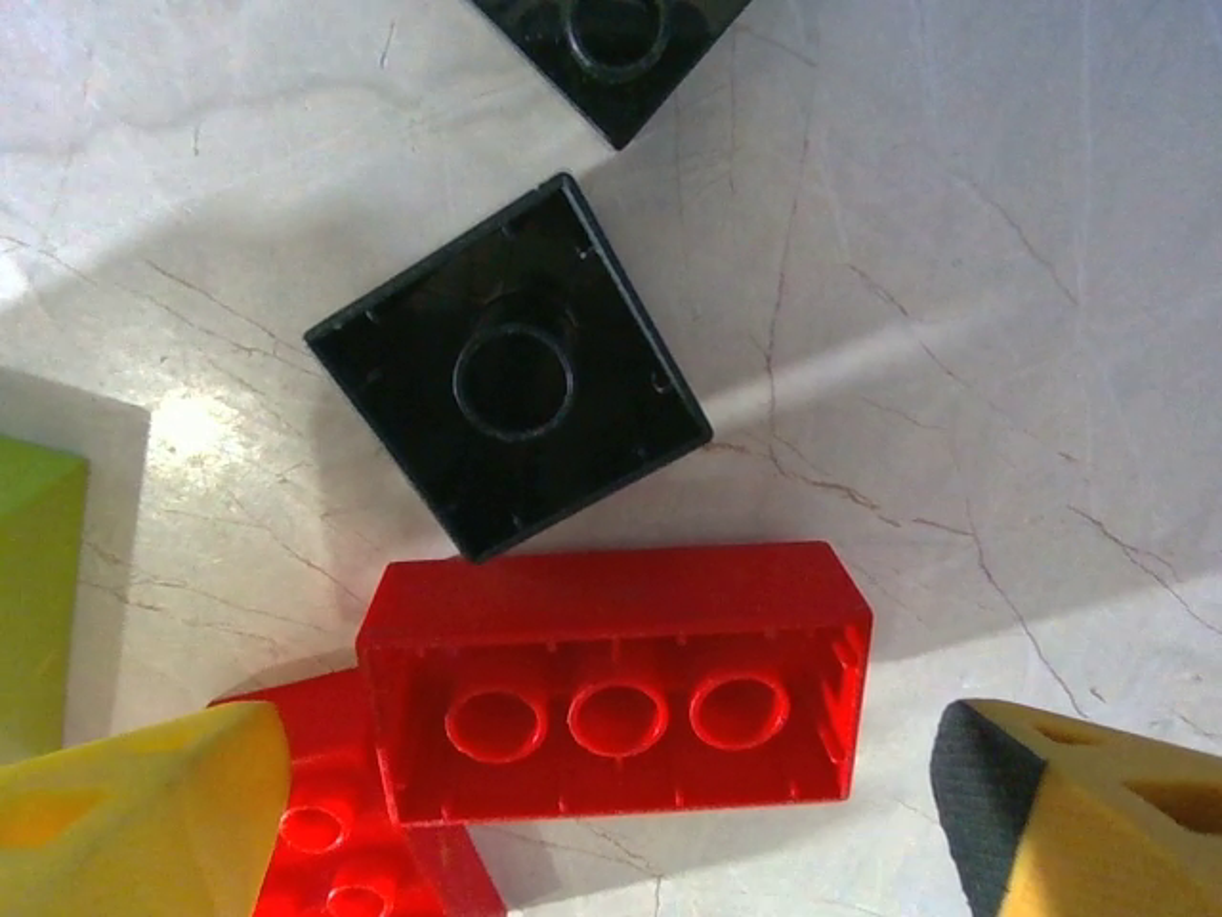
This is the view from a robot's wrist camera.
[INFO] the red lego located at (673, 679) grip opening: 35 millimeters.
[INFO] length estimate for the red lego located at (673, 679): 63 millimeters.
[INFO] the lime-green brick observed depth: 98 millimeters.
[INFO] distance from camera to the red lego located at (673, 679): 99 millimeters.
